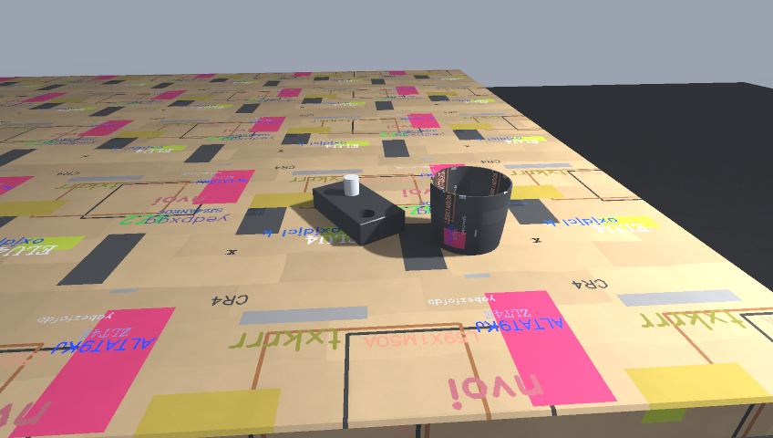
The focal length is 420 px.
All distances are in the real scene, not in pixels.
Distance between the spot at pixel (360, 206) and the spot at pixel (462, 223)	9.1 cm
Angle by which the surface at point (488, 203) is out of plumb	1 degree
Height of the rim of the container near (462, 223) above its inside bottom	4.7 cm
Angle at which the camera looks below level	28 degrees
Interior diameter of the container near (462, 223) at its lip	5.9 cm
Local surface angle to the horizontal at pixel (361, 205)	2 degrees
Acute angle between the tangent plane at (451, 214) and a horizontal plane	87 degrees
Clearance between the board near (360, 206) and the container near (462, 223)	2.1 cm
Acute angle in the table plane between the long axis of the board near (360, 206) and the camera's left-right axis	56 degrees
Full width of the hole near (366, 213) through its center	1.5 cm
